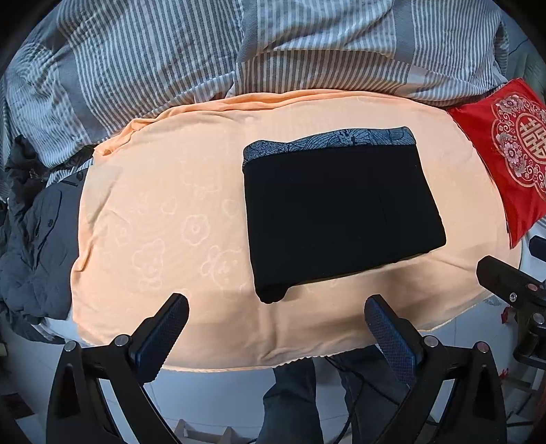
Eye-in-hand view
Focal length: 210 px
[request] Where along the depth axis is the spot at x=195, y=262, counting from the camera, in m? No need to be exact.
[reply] 0.29
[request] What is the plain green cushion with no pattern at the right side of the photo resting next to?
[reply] The cushion at the right is actually red with a pale pattern, and it is next to the peach-coloured fabric.
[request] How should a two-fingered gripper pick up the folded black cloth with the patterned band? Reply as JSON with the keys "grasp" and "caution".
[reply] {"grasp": "Pinch a free edge or corner of the folded cloth and lift slowly.", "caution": "It is soft and may unfold, and the fabric underneath could get pinched too."}
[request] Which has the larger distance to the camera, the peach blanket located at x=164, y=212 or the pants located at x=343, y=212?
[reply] peach blanket
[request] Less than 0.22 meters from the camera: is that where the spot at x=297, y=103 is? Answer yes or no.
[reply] No.
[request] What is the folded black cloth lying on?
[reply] The folded black cloth is lying on a peach-coloured fabric.
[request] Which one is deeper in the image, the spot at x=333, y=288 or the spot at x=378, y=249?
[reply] spot at x=333, y=288
